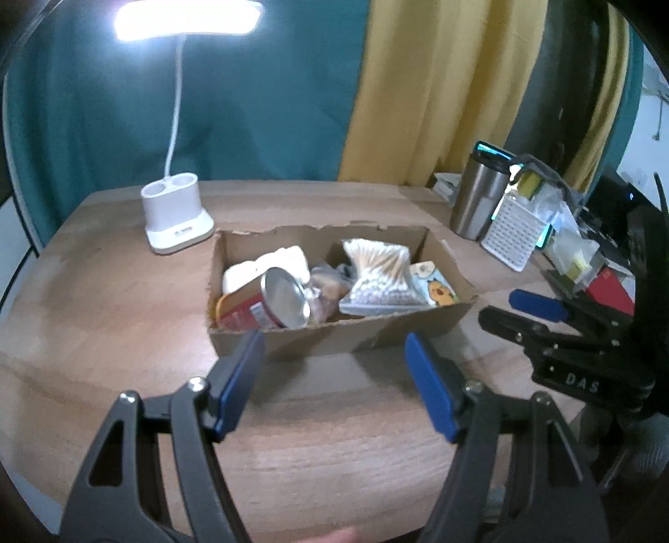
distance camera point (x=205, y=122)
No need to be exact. 0.38m.
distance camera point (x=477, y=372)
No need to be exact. 0.25m.
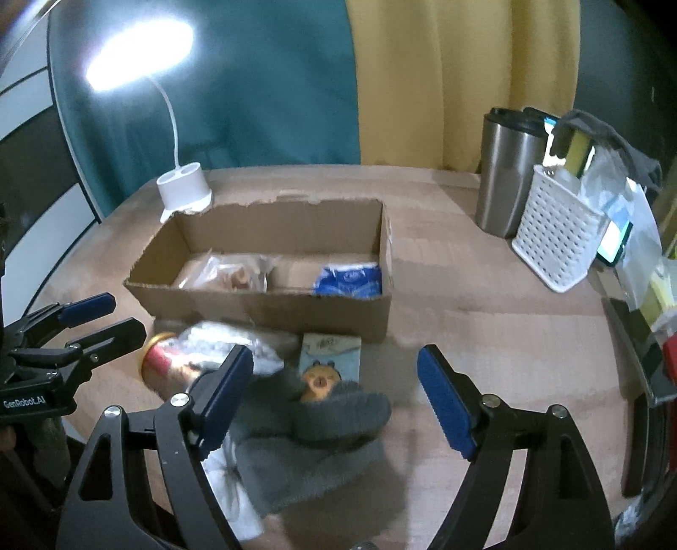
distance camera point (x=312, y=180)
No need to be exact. 0.45m.
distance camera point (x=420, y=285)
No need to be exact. 0.26m.
